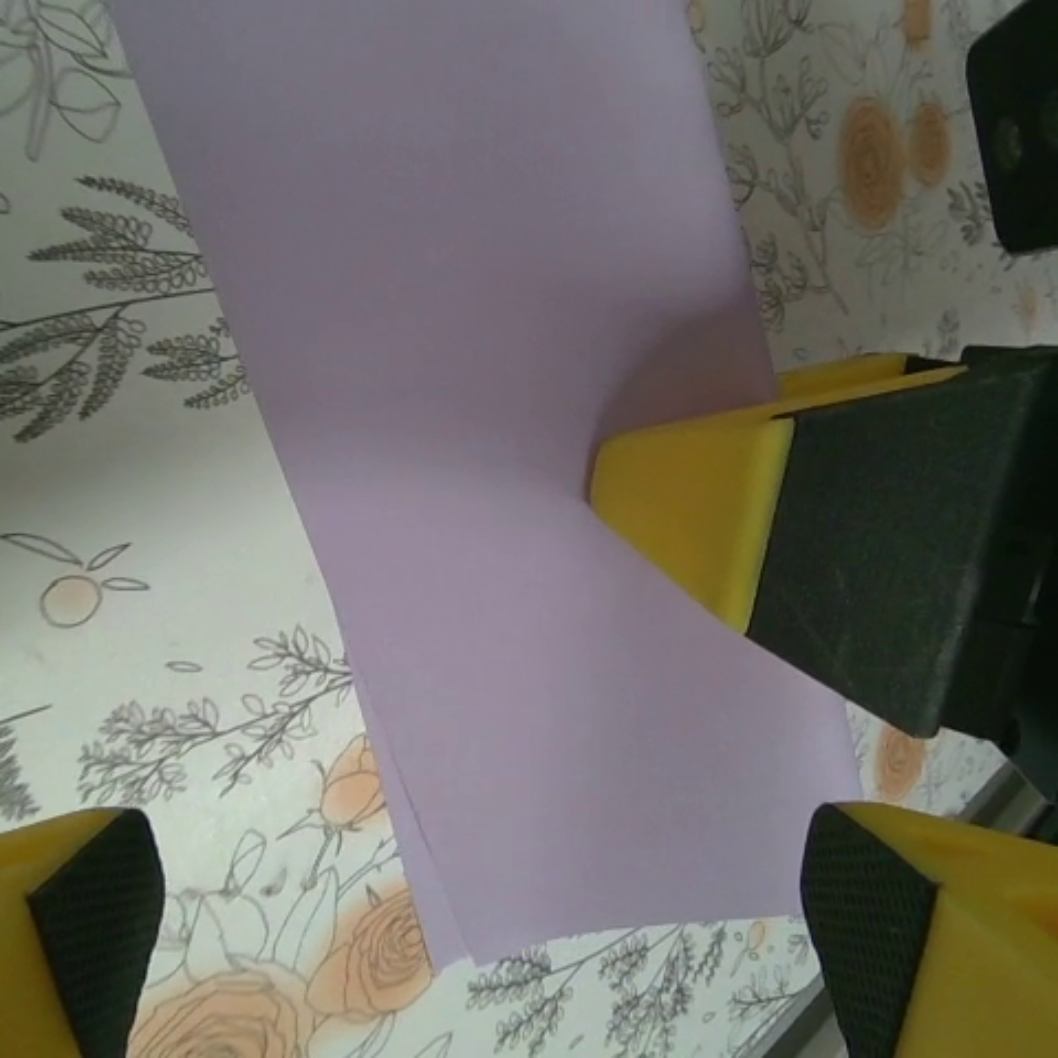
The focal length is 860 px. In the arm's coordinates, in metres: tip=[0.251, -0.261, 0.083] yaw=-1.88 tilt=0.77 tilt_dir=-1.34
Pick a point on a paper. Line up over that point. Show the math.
Paper: at (461, 208)
Spot straight below the gripper: (224, 710)
Offset right in the image ≈ 0.043 m
Offset up in the image ≈ 0.087 m
Image right, in the arm's axes = (cos(yaw), sin(yaw)) = (cos(-1.88), sin(-1.88)) = (-0.304, -0.953)
Image up, in the arm's axes = (-sin(yaw), cos(yaw)) = (0.953, -0.304)
Move = offset right * image right + offset up * image up = 0.043 * (-0.304, -0.953) + 0.087 * (0.953, -0.304) = (0.070, -0.067) m
Target = tip + move = (0.251, -0.261) + (0.070, -0.067) = (0.321, -0.328) m
Length of the move = sqrt(0.070^2 + (-0.067)^2) = 0.097 m
Lined up before moving (within 0.02 m)? 0.097 >= 0.02, so no
